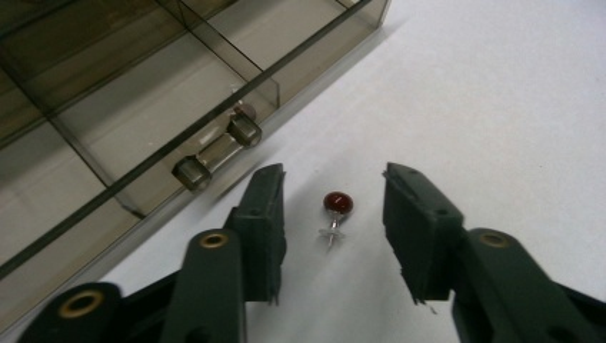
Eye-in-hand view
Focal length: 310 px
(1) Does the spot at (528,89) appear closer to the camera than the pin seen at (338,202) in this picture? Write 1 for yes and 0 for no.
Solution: 0
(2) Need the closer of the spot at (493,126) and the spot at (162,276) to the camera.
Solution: The spot at (162,276) is closer.
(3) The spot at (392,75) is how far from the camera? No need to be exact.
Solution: 6 in.
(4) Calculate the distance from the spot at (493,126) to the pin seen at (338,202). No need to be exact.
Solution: I'd say 3 in.
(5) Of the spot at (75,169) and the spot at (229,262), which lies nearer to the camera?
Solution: That's the spot at (229,262).
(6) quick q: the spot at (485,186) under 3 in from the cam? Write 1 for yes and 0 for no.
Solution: 0
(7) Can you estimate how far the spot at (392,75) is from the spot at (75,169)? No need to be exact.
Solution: Straight line: 6 in.
